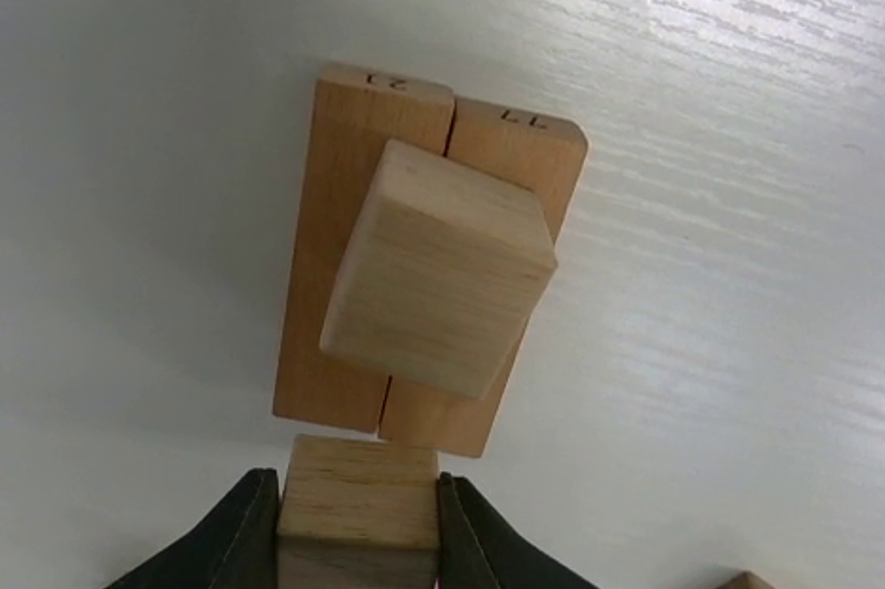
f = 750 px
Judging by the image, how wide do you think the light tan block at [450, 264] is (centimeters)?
roughly 2.9 centimeters
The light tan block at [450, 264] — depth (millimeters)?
It's roughly 112 millimeters from the lens.
